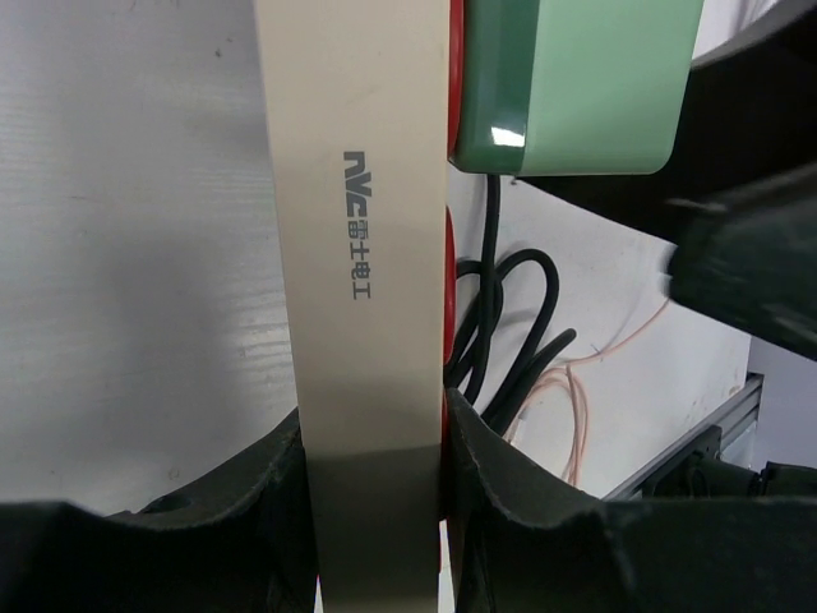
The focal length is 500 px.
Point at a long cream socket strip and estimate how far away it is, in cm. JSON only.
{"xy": [355, 69], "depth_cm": 7.3}
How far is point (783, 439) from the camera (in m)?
0.723
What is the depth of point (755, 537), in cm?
3.2
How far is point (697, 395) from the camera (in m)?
0.554
